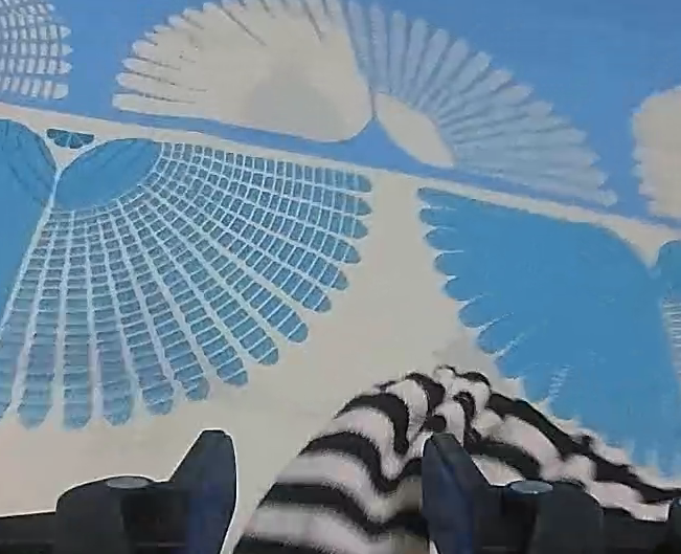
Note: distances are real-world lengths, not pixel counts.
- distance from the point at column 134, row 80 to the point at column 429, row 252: 17.4 centimetres
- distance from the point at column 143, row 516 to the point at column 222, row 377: 19.8 centimetres
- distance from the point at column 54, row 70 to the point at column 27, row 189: 8.5 centimetres
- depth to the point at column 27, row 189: 32.3 centimetres
